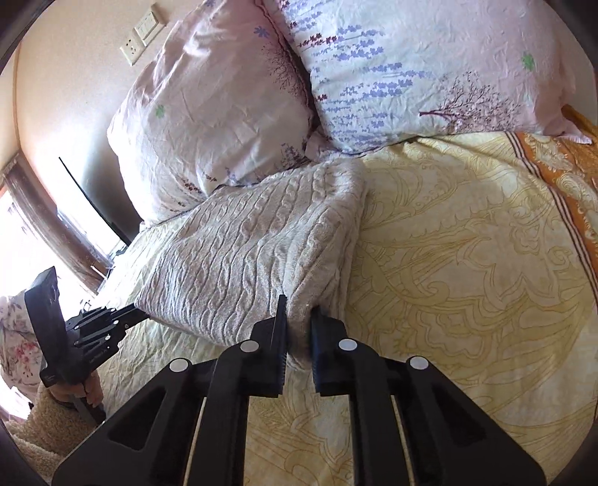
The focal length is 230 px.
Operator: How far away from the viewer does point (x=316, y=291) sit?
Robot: Roughly 0.114 m.
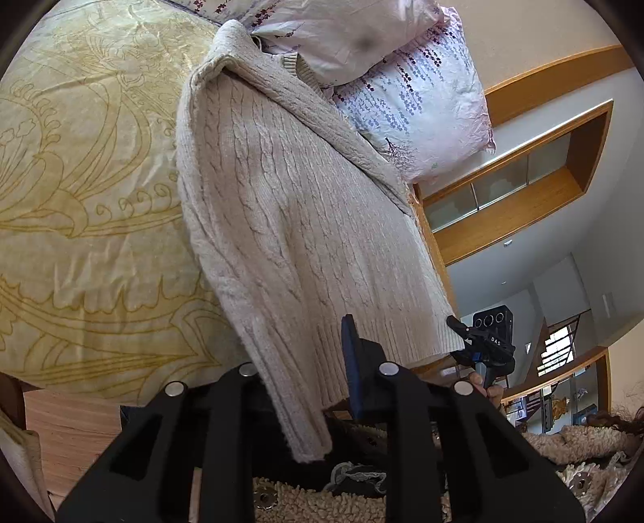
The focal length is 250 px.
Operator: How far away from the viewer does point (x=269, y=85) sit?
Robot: Roughly 0.205 m.
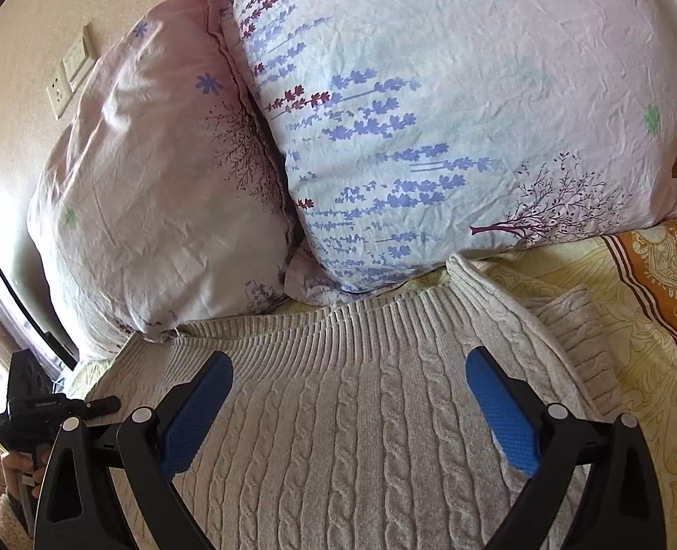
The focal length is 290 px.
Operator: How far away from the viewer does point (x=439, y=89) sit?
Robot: Roughly 0.137 m.
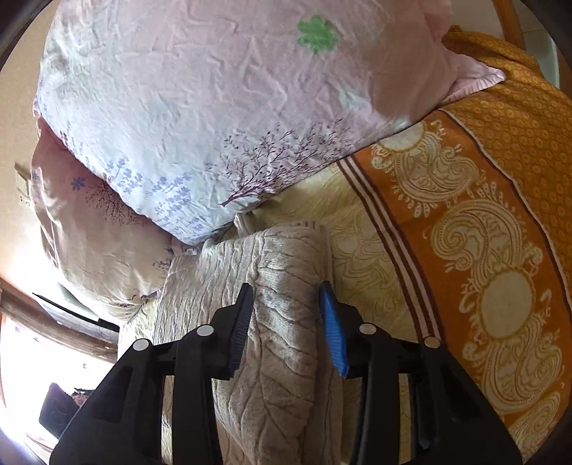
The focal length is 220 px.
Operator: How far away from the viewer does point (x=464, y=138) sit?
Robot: Roughly 0.114 m.
